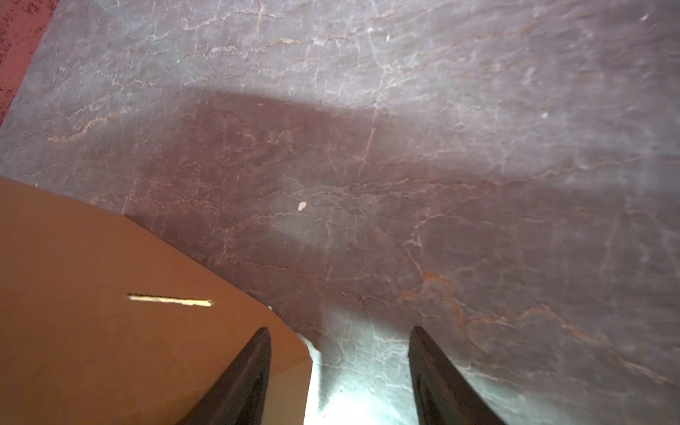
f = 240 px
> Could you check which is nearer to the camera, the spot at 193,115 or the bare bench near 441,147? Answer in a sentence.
Out of the spot at 193,115 and the bare bench near 441,147, closest to the camera is the bare bench near 441,147.
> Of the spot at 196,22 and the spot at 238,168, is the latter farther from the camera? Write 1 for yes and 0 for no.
0
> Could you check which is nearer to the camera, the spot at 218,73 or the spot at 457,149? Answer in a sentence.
Comparing the spot at 218,73 with the spot at 457,149, the nearer to the camera is the spot at 457,149.
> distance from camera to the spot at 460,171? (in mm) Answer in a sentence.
Along the camera's viewing axis, the spot at 460,171 is 138 millimetres out.
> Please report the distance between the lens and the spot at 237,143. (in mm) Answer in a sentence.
The camera sees the spot at 237,143 at a depth of 208 millimetres.
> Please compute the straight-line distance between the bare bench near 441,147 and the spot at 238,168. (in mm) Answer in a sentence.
The estimated distance from the spot at 238,168 to the bare bench near 441,147 is 158 millimetres.
